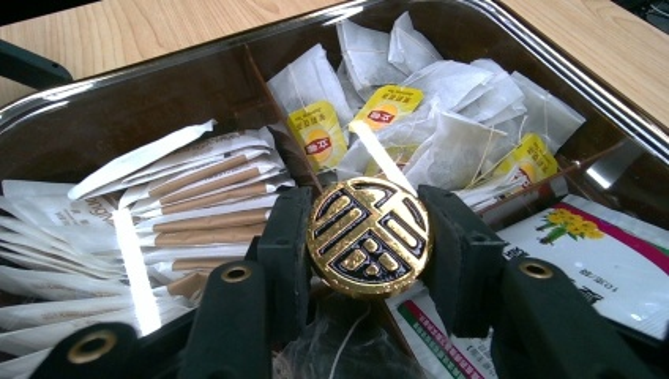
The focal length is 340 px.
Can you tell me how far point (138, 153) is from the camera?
0.152 metres

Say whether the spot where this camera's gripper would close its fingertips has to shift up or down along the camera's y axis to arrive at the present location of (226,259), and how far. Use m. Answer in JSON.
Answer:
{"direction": "down", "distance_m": 0.018}

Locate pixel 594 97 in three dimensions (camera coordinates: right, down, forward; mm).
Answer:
(111, -39, 145)

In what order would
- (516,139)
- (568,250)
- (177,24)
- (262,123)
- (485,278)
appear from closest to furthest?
(485,278)
(568,250)
(516,139)
(262,123)
(177,24)

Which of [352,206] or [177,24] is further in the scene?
[177,24]

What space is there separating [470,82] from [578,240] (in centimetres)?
7.8

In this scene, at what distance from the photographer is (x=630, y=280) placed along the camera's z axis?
0.372ft

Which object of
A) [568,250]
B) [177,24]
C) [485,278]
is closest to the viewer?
[485,278]

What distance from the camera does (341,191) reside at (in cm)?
8.9

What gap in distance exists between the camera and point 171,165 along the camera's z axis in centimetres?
15.4

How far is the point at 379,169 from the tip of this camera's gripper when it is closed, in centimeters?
3.3

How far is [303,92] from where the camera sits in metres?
0.172

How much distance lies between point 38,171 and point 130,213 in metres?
0.059

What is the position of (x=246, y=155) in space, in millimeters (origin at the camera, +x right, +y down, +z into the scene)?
(-39, -15, 156)

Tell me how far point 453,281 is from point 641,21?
1.071 ft

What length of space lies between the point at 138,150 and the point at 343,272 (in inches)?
4.82

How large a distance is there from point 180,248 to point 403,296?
0.090 meters

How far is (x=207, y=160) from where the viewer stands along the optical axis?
0.507 feet

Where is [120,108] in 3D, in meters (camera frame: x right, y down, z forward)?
(-0.102, -0.039, 0.162)

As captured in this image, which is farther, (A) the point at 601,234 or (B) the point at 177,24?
(B) the point at 177,24

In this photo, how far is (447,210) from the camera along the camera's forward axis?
0.268 feet

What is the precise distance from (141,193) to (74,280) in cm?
4.4

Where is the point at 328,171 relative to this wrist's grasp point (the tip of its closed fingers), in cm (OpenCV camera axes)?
(-1.1, -1.5, 5.0)

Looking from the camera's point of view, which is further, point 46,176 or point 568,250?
point 46,176

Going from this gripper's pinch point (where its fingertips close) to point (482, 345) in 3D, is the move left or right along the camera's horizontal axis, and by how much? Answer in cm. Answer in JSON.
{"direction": "right", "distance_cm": 3.9}

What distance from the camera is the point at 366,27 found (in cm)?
18.7

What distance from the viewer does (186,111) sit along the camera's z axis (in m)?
0.181
